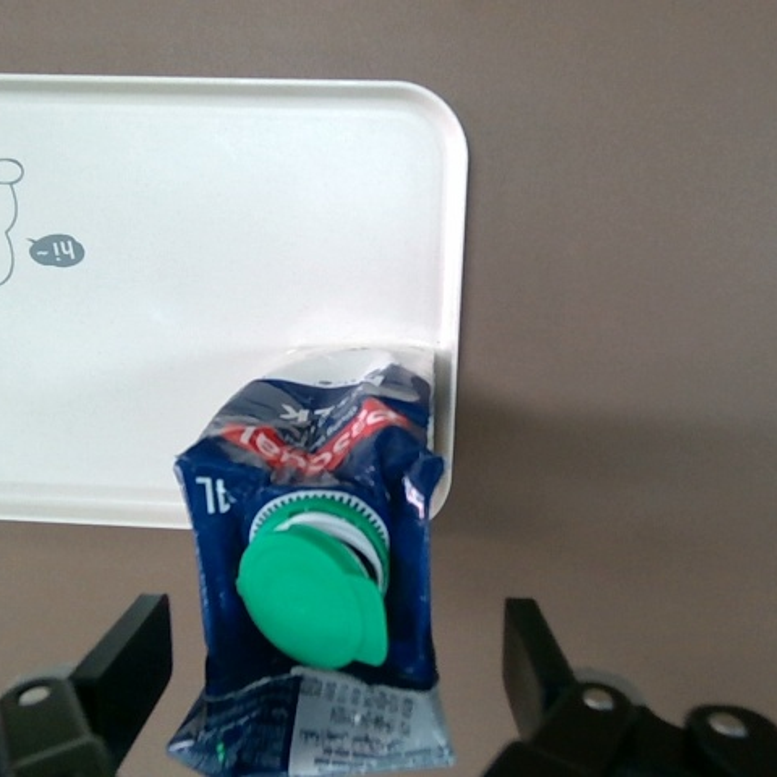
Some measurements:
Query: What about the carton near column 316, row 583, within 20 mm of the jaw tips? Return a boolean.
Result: False
